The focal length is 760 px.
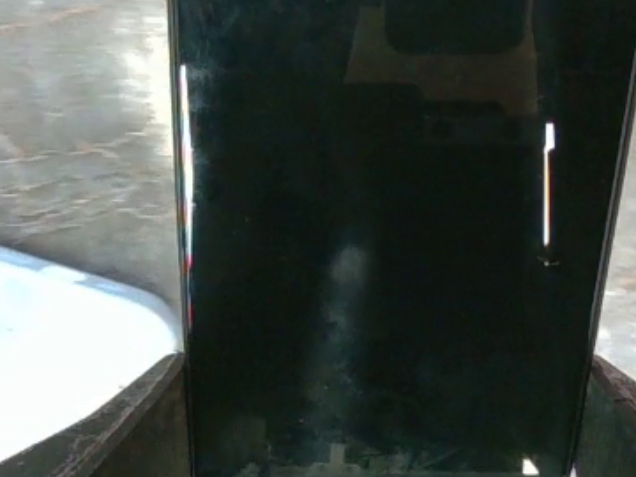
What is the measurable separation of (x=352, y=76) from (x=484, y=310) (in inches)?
1.72

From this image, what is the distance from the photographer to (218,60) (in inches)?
4.77

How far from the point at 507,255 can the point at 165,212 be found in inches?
5.40

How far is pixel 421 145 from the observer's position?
0.394 ft

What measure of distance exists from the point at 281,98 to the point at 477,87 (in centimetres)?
3.0

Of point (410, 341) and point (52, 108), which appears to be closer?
point (410, 341)

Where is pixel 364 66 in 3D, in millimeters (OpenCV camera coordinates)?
(8, -26, 118)

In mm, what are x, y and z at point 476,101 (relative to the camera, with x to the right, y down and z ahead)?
(25, -21, 117)

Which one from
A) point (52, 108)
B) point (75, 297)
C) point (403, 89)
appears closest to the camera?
point (403, 89)

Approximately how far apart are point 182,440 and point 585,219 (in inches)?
3.05

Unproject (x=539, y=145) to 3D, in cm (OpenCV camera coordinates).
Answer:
(3.5, -1.5, 11.8)

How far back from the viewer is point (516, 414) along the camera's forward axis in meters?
0.130

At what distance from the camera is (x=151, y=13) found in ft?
0.711

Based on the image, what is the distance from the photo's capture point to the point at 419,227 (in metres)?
0.124

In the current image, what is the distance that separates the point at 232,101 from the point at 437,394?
0.060 m

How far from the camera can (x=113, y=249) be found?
0.795ft

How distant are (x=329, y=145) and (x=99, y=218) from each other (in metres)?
0.135

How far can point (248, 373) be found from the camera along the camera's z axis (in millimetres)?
135

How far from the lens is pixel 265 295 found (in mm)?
131

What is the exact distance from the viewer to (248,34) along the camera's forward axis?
0.120m

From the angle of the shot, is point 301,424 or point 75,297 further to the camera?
point 75,297

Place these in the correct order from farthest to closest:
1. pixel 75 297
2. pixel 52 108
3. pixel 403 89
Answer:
pixel 75 297, pixel 52 108, pixel 403 89
